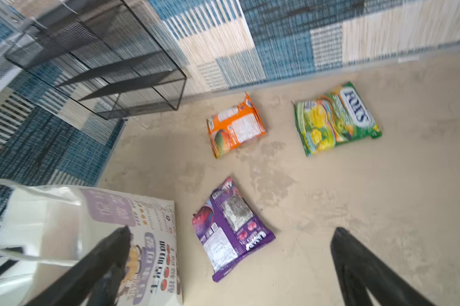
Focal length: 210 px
**Question:** From the camera's view, to catch the multicolour fruit snack packet near x=335, y=121 before it topples sideways into the purple packet near x=232, y=233, put the support on its left or right side? Answer in JSON.
**Answer:** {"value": "left"}

**Question:** A crop window is centered on the purple packet near x=232, y=233. To re-center it on the multicolour fruit snack packet near x=335, y=121, which way should it slide, right or left? Answer in JSON.
**Answer:** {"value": "right"}

**Question:** Suppose you tipped the photo onto its side so its top edge faced right. Which of the purple packet near x=232, y=233 or the multicolour fruit snack packet near x=335, y=121 would sit nearer the right edge? Answer in JSON.
**Answer:** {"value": "the multicolour fruit snack packet"}

